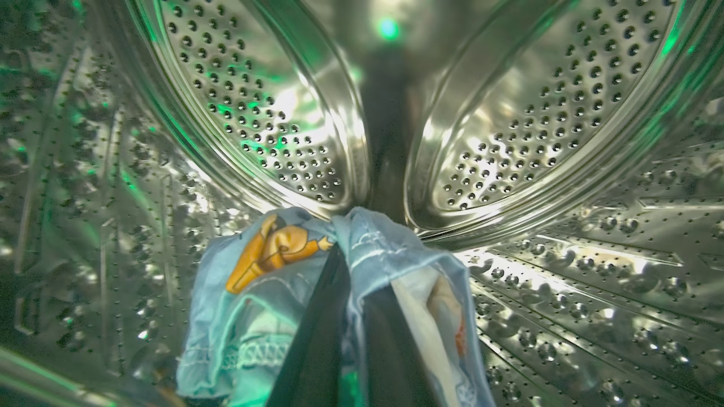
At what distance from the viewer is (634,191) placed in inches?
9.45

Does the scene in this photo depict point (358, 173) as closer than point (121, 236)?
No

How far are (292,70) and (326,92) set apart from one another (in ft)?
0.13

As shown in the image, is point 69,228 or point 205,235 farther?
point 205,235

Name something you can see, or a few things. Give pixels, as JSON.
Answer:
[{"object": "light-blue garment", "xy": [271, 272]}]

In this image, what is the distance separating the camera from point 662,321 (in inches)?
6.98

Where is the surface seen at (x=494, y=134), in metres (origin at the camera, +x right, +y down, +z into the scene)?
(0.142, -0.063, 0.289)

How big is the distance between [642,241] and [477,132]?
168 millimetres

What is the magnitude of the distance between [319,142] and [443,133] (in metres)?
0.14

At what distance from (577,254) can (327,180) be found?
0.28 m

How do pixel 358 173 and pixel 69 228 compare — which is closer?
pixel 69 228

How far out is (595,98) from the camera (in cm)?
25.5

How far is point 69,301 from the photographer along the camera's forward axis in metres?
0.17

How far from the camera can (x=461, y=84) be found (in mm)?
265

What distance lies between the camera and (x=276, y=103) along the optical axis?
29.9 cm

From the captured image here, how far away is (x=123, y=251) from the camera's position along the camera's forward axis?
0.707 ft

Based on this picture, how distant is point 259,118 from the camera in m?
0.31

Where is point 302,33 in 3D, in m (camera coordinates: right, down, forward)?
(-0.053, -0.149, 0.255)
